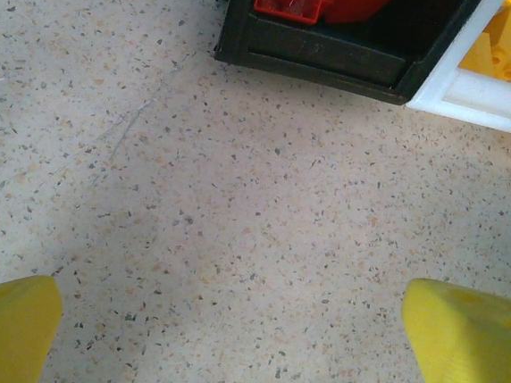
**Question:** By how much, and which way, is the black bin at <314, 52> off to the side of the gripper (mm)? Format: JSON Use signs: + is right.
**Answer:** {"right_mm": 44}

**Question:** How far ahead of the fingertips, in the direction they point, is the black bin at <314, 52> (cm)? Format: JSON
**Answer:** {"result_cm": 12.6}

